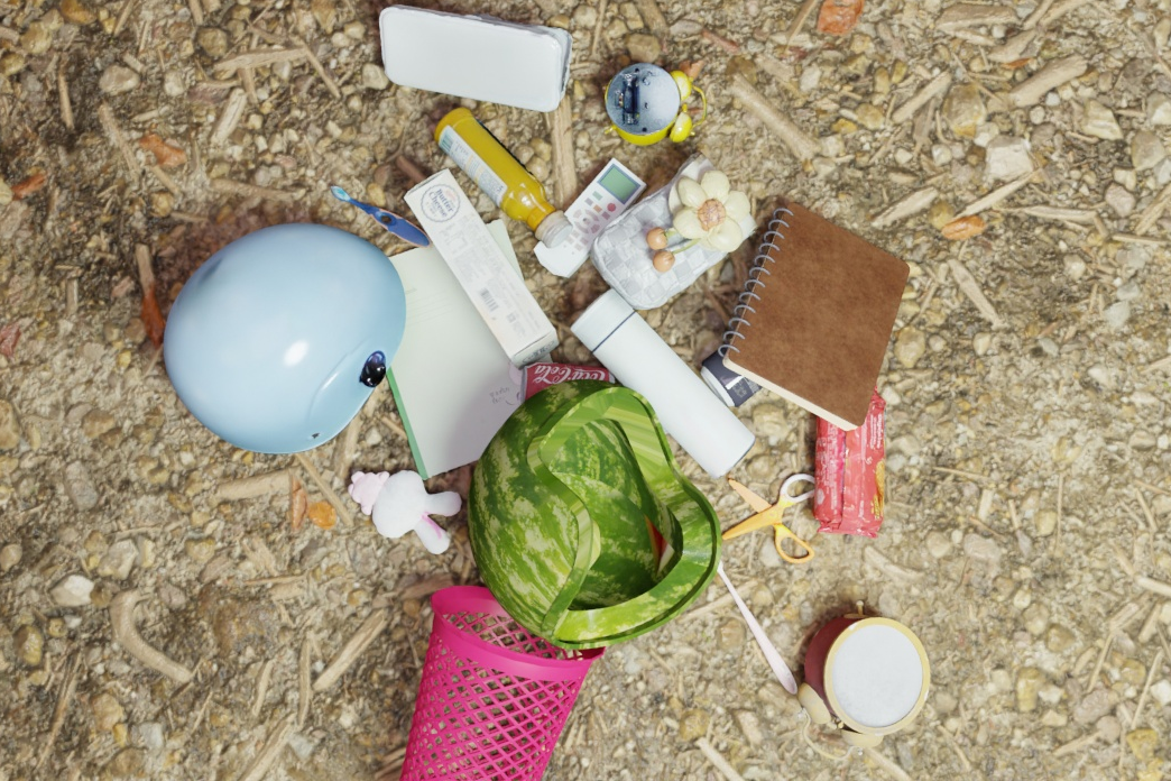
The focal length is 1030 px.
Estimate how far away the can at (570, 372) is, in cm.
112.1
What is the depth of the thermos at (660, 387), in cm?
111.2
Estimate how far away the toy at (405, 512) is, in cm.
112.7
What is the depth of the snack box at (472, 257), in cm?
110.5
